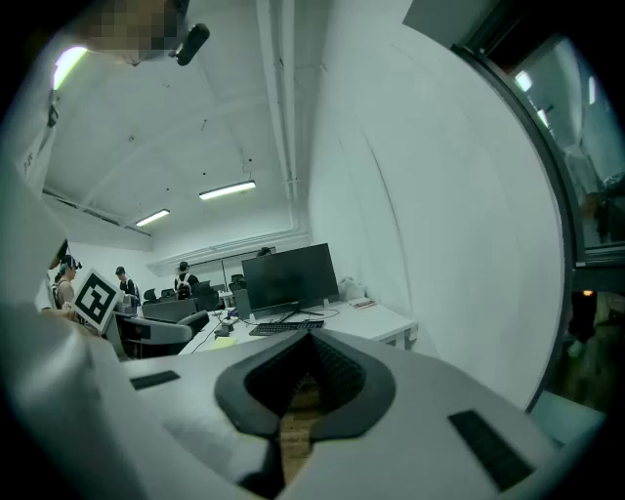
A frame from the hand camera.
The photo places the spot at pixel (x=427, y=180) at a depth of 1.3ft.
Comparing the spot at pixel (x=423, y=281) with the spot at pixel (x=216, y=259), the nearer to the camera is the spot at pixel (x=423, y=281).
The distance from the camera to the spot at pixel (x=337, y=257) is 5.9ft.
